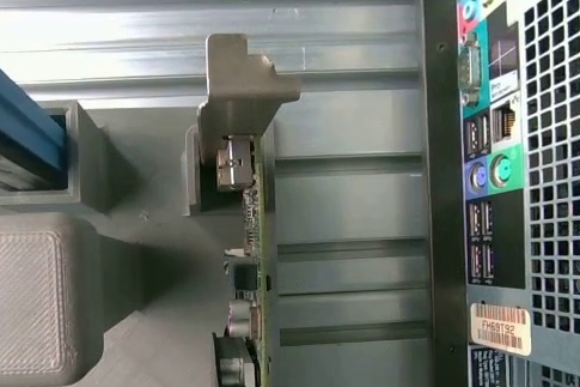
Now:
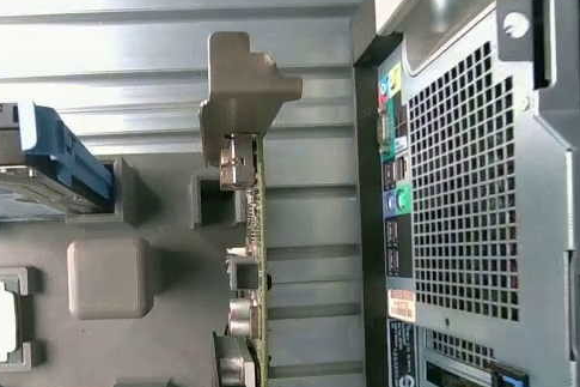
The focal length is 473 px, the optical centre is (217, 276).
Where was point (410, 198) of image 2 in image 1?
[523, 165]
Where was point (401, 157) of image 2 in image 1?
[502, 106]
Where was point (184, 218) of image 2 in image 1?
[177, 200]
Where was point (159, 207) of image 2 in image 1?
[141, 186]
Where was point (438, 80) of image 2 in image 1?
out of view
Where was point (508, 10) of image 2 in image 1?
out of view
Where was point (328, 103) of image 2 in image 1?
[382, 40]
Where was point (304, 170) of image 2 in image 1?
[346, 134]
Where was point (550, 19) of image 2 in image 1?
out of view
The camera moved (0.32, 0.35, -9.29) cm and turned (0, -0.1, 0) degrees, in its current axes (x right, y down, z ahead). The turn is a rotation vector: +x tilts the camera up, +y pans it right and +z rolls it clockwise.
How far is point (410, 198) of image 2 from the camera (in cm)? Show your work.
Match in image 1: (523, 165)
Lens distortion: small
Corrected for the turn = (523, 165) rotated by (0, 0.1, 0) degrees = (524, 165)
Disparity in x = 524 − 410 = 114 px
Pixels from centre = 524 − 217 = 307 px
Depth = (focal length × move right − pixels from centre × move ahead) ÷ disparity = (473 × 0.32 − 307 × (-9.29)) ÷ 114 = (151.36 − (-2852.03)) ÷ 114 = 3003.39 ÷ 114 = 26.3 cm
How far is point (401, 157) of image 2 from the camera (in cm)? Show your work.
Match in image 1: (502, 106)
Lens distortion: small
Corrected for the turn = (502, 106) rotated by (0, 0.1, 0) degrees = (503, 106)
Disparity in x = 503 − 401 = 102 px
Pixels from centre = 503 − 217 = 286 px
Depth = (focal length × move right − pixels from centre × move ahead) ÷ disparity = (473 × 0.32 − 286 × (-9.29)) ÷ 102 = (151.36 − (-2656.94)) ÷ 102 = 2808.3 ÷ 102 = 27.5 cm
